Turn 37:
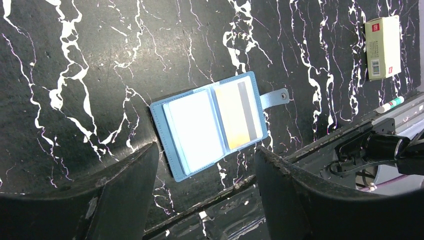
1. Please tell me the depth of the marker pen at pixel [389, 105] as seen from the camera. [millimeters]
491
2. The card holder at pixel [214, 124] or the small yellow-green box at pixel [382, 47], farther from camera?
small yellow-green box
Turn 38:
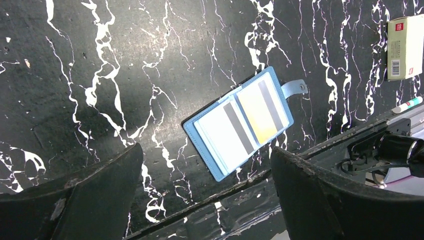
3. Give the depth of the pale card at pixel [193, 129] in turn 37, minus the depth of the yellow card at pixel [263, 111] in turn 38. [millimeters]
-46
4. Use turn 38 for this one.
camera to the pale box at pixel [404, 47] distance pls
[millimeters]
398
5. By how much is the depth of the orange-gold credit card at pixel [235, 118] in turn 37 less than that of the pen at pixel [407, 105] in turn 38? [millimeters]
190
